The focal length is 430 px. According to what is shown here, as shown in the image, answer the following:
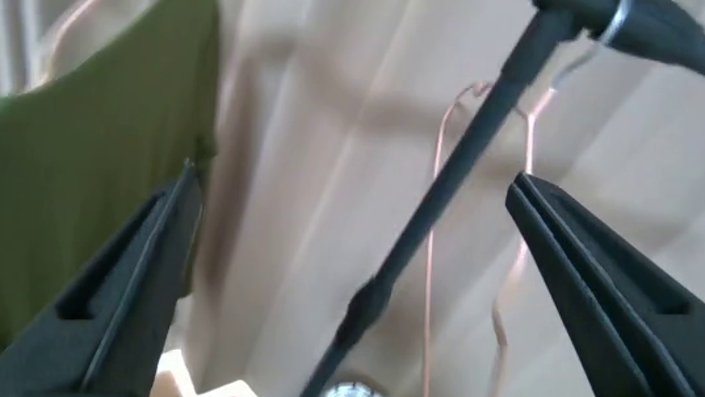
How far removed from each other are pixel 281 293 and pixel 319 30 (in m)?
0.539

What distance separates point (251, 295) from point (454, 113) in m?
0.564

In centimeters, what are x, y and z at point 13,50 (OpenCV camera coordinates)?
(-48.9, -21.4, 57.9)

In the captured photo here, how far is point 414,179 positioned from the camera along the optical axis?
0.652m

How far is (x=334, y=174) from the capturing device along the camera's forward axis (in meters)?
0.665

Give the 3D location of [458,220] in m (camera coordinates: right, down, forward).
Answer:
(0.171, 0.035, 0.698)

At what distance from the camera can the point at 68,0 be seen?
20.04 inches

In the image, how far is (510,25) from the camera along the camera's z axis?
50.2cm

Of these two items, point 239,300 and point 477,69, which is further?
point 239,300

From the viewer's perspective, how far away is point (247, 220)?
748mm

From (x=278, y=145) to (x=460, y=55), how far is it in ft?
0.934

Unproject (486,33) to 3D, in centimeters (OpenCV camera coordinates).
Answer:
(15.7, -19.3, 51.0)

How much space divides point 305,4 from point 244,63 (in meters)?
0.114

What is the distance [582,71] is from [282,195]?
45.5cm

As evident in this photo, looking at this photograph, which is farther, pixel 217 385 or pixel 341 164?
pixel 217 385

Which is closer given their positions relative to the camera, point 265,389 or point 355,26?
point 355,26

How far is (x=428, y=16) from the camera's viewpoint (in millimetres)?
505

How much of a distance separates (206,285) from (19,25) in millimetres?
558

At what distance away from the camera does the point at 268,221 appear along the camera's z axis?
74.5 centimetres

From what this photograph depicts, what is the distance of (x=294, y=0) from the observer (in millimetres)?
516

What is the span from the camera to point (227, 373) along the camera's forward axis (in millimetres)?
1061
